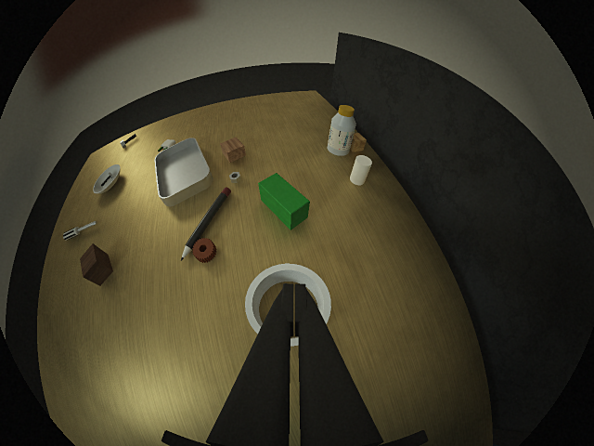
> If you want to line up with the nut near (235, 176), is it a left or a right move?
left
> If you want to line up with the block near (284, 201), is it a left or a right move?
left
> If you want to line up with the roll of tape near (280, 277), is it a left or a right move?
left
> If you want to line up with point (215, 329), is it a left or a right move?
left
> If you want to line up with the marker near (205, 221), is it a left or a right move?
left
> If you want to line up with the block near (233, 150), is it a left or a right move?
left
